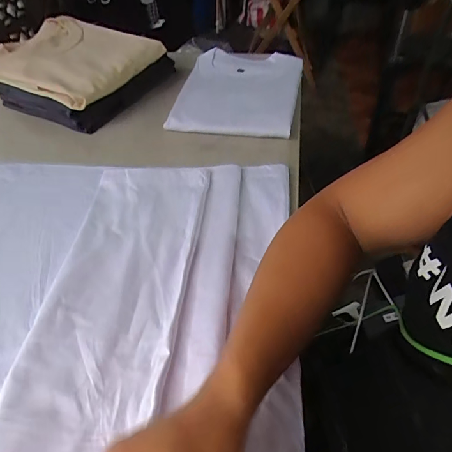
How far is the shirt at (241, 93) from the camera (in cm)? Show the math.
Edges: (181, 88), (297, 97)
Physical size ≈ 20.3 cm
Apparent size = √((297 − 181)² + (97 − 88)²) = 116 px
Focal length ≈ 370 px
Depth = focal length × physical size ÷ apparent size = 370 × 20.3 ÷ 116 = 64.8 cm
